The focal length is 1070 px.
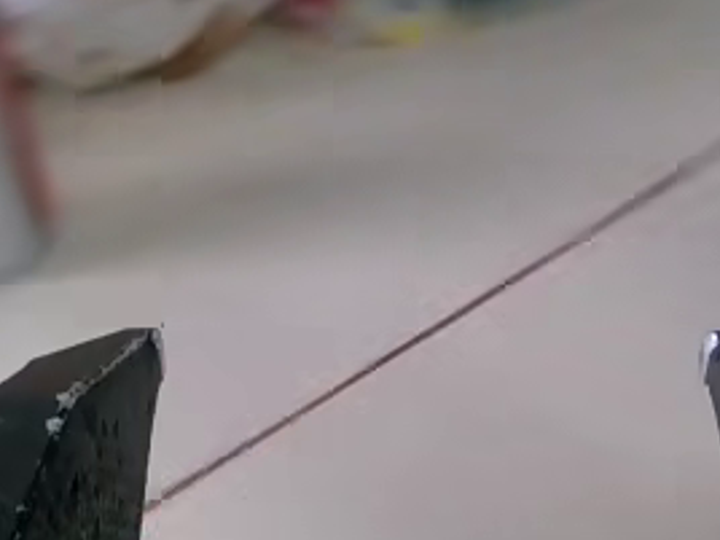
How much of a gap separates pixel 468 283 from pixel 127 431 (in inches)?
10.14

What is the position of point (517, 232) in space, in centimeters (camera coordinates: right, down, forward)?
(5.3, -1.3, 36.3)

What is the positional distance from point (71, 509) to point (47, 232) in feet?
0.964

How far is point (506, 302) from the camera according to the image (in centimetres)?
33.6

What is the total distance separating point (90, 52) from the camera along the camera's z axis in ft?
1.352

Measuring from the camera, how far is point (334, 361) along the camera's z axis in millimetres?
316

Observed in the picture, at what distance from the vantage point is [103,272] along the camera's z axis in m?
0.346

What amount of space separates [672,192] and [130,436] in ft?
1.049

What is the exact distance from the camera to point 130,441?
0.093 m

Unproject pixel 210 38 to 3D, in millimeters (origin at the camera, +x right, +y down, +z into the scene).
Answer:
(-60, -92, 425)

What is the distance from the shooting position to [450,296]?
1.106 ft

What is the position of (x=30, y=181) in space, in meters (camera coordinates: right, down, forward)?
(-0.108, -0.029, 0.346)

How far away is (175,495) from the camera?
0.908 ft

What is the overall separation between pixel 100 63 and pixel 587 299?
0.213 m

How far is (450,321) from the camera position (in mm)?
331

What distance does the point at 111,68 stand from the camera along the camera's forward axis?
1.382ft
